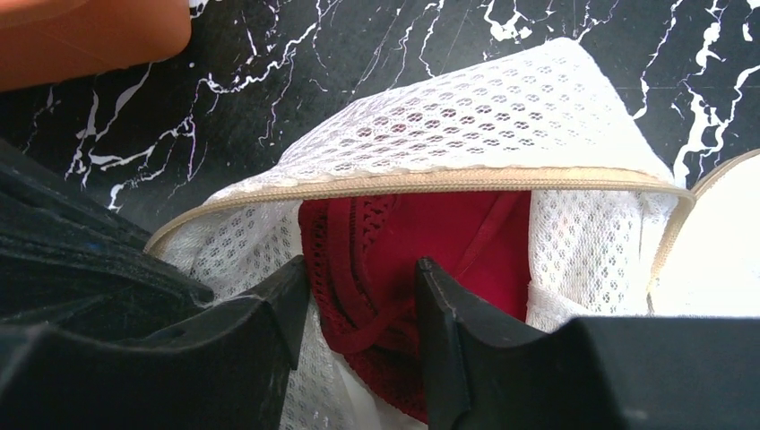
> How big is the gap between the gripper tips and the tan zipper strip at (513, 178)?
7.7cm.
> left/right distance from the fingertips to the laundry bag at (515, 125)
4.1cm to the right.
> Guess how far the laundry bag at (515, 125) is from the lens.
9.6cm.
